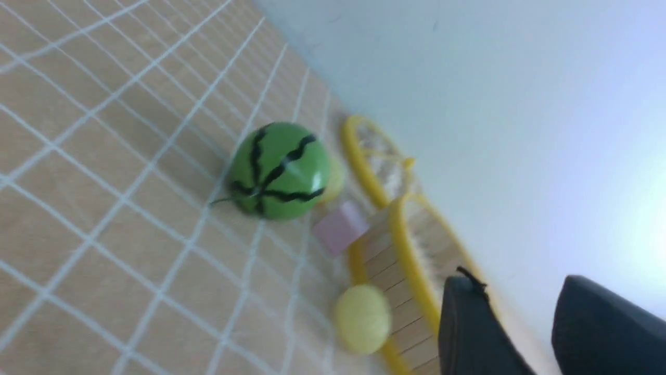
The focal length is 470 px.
Input: Figure out the depth difference between the spot at [368, 350] and the closer spot at [167, 348]
Output: 5.5 in
Input: Of the two, the spot at [402, 119] and the spot at [230, 189], which is closest to the camera?
Output: The spot at [230, 189]
Input: Would you say the spot at [643, 185] is behind the spot at [271, 333], depth-wise, from the camera's view? Reply YES or NO.
Output: YES
Input: Depth to the spot at [641, 71], please.
Output: 27.6 in
